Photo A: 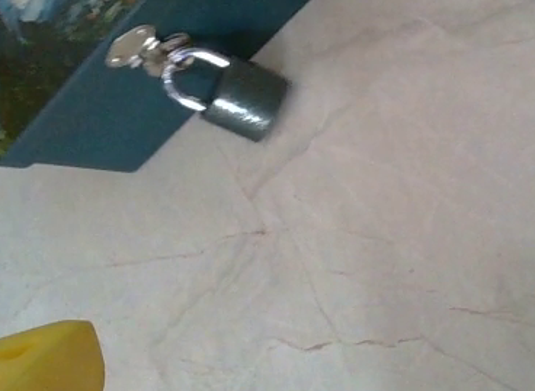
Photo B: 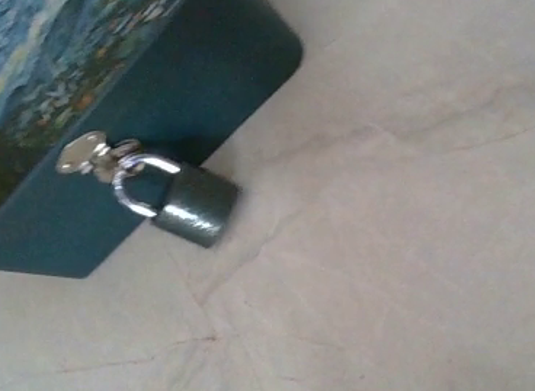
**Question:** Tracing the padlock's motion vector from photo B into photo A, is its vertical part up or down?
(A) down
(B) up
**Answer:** B

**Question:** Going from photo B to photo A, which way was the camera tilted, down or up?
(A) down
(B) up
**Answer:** A

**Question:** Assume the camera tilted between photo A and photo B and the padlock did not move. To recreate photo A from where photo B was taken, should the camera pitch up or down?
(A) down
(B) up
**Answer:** A

